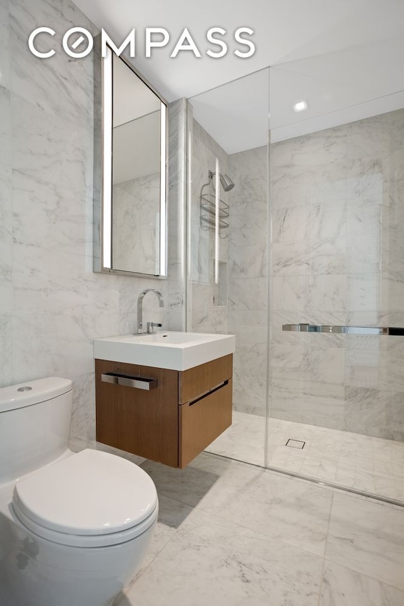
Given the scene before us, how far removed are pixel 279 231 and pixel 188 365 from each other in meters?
1.13

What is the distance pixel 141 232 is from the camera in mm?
2051

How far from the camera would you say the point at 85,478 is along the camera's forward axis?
104 centimetres

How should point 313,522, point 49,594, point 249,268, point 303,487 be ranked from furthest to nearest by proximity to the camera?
point 249,268 > point 303,487 > point 313,522 > point 49,594

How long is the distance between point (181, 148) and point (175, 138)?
9 cm

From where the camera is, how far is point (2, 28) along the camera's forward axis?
48.9 inches

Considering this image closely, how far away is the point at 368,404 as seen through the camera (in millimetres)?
1951

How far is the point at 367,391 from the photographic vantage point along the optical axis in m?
1.95

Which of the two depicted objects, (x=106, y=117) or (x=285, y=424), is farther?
(x=285, y=424)

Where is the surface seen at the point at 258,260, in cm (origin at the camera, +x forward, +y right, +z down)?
(213, 38, -29)

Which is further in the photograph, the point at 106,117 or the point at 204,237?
the point at 204,237

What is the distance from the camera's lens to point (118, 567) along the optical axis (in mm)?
874

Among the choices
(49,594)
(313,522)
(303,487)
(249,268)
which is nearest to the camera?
(49,594)

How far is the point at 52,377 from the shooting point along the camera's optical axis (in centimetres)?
143

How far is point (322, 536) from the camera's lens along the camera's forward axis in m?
1.40

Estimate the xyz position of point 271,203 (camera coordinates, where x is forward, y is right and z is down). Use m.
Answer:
(2.08, 0.46, -0.66)

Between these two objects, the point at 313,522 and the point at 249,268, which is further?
the point at 249,268

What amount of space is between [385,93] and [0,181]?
2.06 metres

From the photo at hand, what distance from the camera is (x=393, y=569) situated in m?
1.24

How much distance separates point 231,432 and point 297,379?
644mm

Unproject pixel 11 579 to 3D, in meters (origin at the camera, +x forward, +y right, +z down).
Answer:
(1.00, -0.61, 0.88)

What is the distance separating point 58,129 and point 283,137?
1.35 meters

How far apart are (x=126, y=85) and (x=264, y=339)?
1.80m
